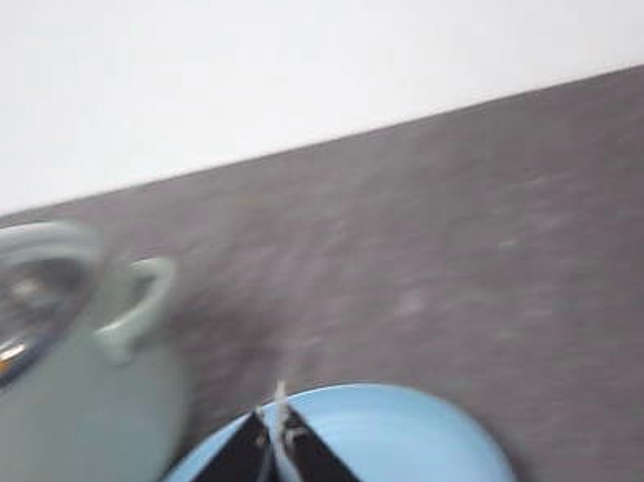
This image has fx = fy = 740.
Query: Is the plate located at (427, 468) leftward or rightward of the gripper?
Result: Right
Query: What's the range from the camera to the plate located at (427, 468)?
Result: Around 15 in
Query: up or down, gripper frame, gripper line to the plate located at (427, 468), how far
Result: Down by 6 in
